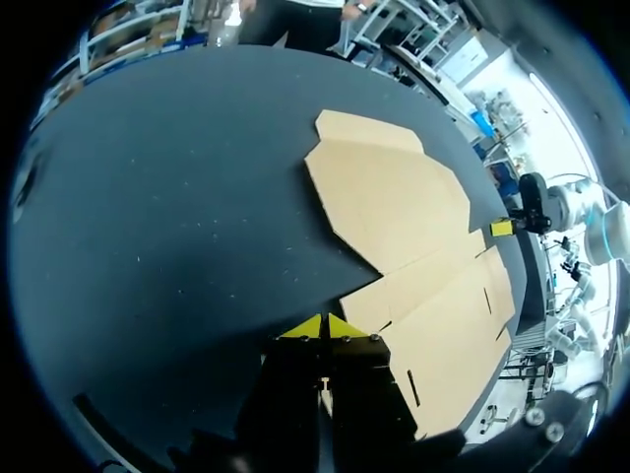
**Question:** Is the box located at (x=394, y=197) more in the foreground than the spot at pixel (x=447, y=168)?
**Answer:** yep

**Question:** I want to know how far the spot at pixel (x=192, y=99) is from the camera.
**Answer:** Around 0.143 metres.

**Question:** For this image, is the spot at pixel (x=421, y=367) less than 0.09 metres away from the camera?
**Answer:** nope

**Question:** How far do you reckon the spot at pixel (x=409, y=315) is from the box located at (x=394, y=197)?
**Answer:** That's roughly 0.116 metres.

**Question:** Which of these is closer to the viewer: the spot at pixel (x=409, y=315) or the spot at pixel (x=214, y=210)?
**Answer:** The spot at pixel (x=214, y=210) is closest.

**Question:** Is the spot at pixel (x=368, y=227) less than 0.09 metres away from where the picture was taken?
**Answer:** nope

